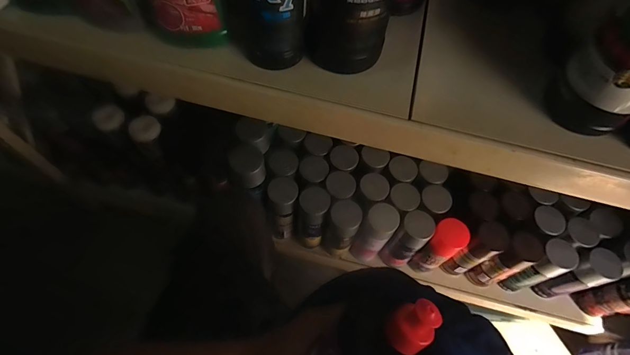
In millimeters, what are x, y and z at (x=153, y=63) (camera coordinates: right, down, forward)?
(-183, -128, 389)

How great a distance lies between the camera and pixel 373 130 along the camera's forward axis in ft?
1.225

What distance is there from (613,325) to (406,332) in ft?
2.939

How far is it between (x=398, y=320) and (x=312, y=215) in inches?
17.36

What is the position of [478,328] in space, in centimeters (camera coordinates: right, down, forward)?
(11.6, 10.7, 24.3)

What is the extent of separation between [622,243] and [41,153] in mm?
1275

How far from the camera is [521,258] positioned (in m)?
0.674

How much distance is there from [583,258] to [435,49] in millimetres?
563

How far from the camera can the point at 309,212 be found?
671 millimetres

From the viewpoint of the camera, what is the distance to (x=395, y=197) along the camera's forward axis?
69.7 cm

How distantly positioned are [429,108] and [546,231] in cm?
50.1

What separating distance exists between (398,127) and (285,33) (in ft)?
0.498

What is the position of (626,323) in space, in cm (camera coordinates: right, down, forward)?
(71.2, 33.4, 78.8)

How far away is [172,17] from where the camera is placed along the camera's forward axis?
349 millimetres

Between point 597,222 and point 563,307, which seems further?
point 563,307

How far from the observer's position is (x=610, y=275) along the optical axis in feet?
2.123

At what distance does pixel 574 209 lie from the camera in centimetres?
71.3

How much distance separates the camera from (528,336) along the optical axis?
88.2cm

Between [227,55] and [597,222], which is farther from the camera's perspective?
[597,222]

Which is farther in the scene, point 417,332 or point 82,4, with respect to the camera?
point 82,4

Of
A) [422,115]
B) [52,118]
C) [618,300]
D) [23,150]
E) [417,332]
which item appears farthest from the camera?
[23,150]

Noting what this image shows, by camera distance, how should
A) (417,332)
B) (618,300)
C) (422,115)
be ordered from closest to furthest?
1. (417,332)
2. (422,115)
3. (618,300)

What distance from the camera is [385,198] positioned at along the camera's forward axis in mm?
696
